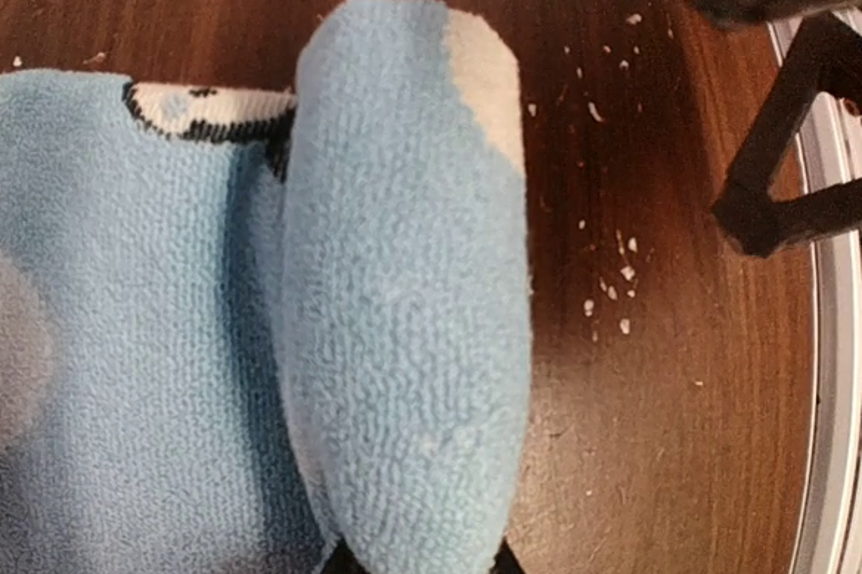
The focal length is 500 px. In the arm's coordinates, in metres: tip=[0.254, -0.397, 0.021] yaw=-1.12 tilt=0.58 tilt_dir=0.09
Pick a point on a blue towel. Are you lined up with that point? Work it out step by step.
Blue towel: pixel (230, 334)
Going straight down, the gripper lands at: (421, 540)
Gap right in the image ≈ -0.037 m
Gap up in the image ≈ 0.042 m
Image right, in the arm's axes = (cos(yaw), sin(yaw)) = (cos(-1.12), sin(-1.12)) = (0.436, -0.900)
Image up, in the arm's axes = (-sin(yaw), cos(yaw)) = (0.900, 0.436)
Move = gap right × image right + gap up × image up = -0.037 × (0.436, -0.900) + 0.042 × (0.900, 0.436) = (0.022, 0.052) m
Goal = tip + move = (0.254, -0.397) + (0.022, 0.052) = (0.276, -0.345) m
Length of the move = √(0.022² + 0.052²) = 0.056 m
Lined up (within 0.02 m)? 0.056 ≥ 0.02, so no
